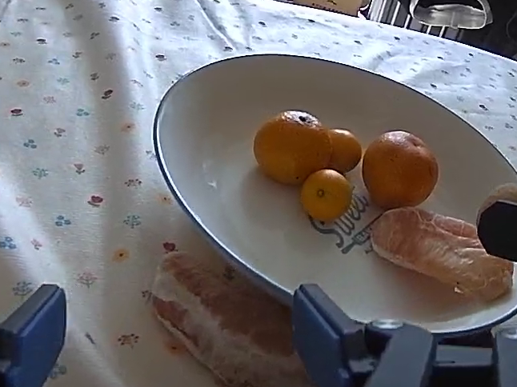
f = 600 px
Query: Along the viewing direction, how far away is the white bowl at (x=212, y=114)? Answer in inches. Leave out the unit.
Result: 12.4
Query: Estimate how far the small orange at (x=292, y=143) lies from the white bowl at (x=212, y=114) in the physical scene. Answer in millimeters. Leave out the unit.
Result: 47
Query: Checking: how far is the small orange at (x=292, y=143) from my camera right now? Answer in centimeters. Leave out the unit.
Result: 29.4
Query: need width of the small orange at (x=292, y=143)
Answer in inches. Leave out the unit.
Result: 1.5
